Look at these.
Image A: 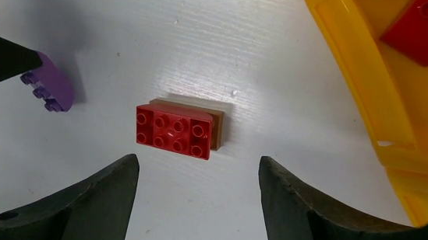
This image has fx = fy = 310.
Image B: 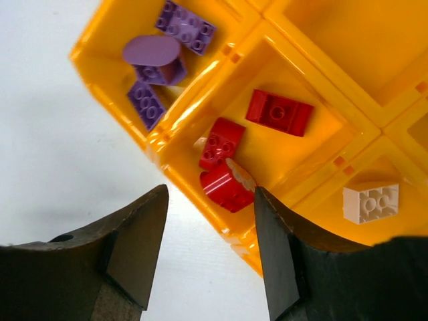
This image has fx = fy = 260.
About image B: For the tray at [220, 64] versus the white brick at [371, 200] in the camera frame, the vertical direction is up.
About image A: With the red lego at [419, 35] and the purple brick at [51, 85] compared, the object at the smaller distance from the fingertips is the red lego.
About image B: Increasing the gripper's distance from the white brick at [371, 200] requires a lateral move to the left.
